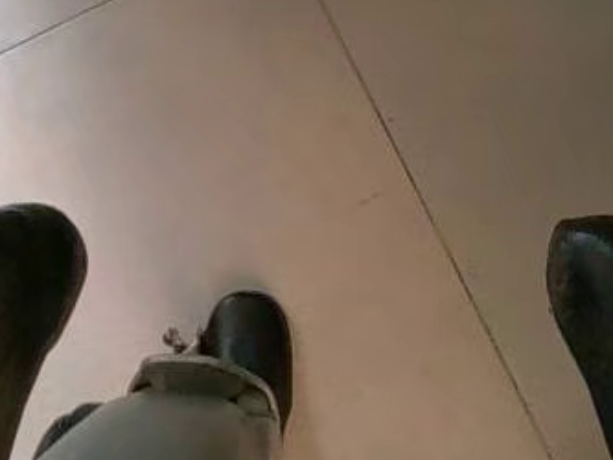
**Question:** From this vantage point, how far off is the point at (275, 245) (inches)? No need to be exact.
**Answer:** Roughly 25 in.

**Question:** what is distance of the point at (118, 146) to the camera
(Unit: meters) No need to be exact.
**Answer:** Depth: 0.63 m.

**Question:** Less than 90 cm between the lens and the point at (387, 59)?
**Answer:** Yes.

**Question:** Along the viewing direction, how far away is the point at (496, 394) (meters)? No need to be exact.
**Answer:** About 0.64 m from the camera.

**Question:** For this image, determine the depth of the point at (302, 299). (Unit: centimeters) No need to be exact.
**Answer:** Maybe 63 cm.

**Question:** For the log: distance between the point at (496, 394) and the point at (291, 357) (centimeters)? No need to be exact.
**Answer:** About 17 cm, straight-line.

